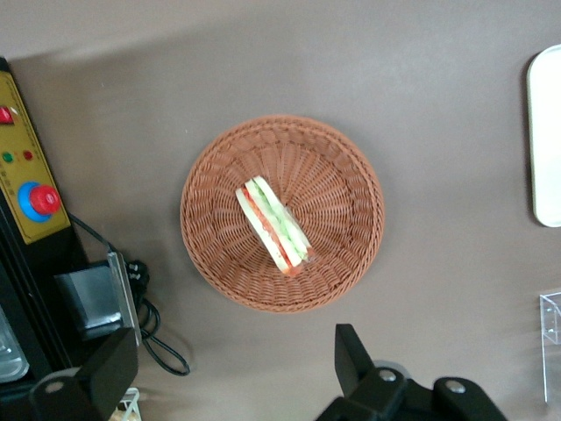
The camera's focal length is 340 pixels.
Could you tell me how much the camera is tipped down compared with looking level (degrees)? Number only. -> 76
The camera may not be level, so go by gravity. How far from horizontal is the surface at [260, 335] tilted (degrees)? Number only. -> 0
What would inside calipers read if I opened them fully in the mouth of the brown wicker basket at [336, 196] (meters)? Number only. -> 0.275
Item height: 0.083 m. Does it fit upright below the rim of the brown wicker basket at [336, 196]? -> no
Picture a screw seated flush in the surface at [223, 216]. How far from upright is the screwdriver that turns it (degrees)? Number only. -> 4
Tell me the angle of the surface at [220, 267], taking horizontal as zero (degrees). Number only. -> 58
